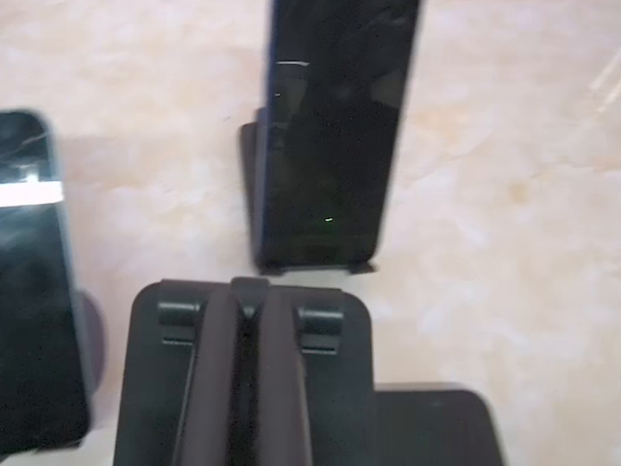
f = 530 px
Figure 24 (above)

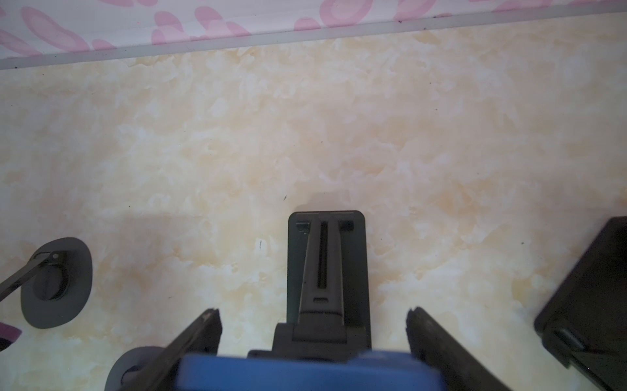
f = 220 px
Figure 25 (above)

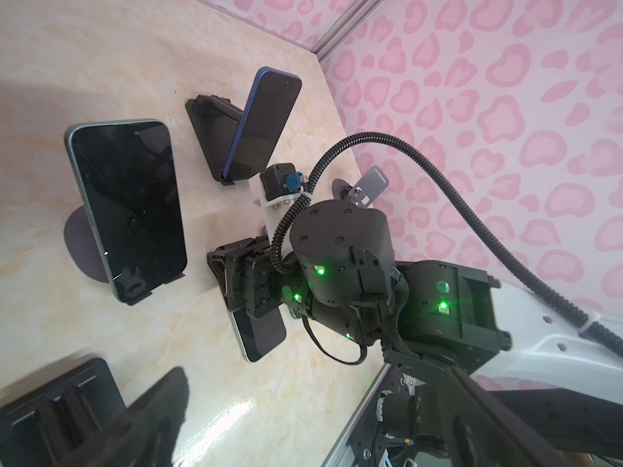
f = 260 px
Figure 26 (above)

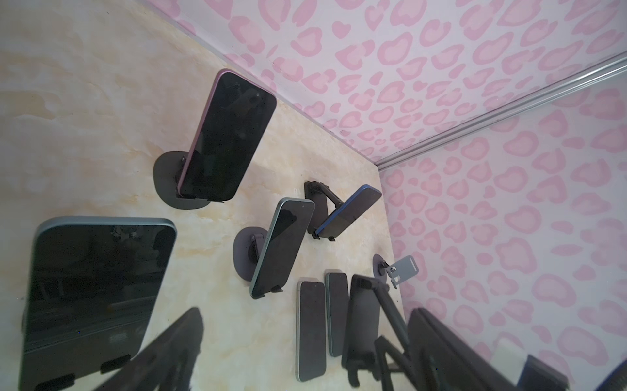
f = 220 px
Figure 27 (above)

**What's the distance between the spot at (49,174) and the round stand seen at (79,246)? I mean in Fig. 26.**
68 millimetres

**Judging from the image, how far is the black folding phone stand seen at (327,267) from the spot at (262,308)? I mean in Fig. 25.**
93 millimetres

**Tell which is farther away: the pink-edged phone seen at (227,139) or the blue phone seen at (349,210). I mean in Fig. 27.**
the blue phone

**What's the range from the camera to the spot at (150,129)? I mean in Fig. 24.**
376 millimetres

